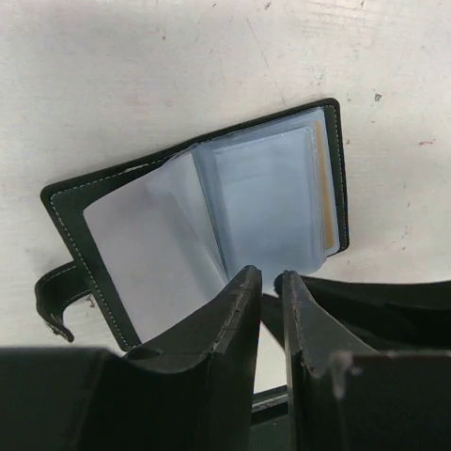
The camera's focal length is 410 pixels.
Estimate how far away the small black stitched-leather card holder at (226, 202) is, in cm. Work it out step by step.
Physical size ≈ 17.6 cm
Opposite edges: (37, 284), (343, 184)
Apparent size = √((343 − 37)² + (284 − 184)²) = 322 px
Depth = focal length × physical size ÷ apparent size = 410 × 17.6 ÷ 322 = 22.4 cm
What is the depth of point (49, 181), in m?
0.186
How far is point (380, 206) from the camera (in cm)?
28.5
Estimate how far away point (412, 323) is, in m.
0.166
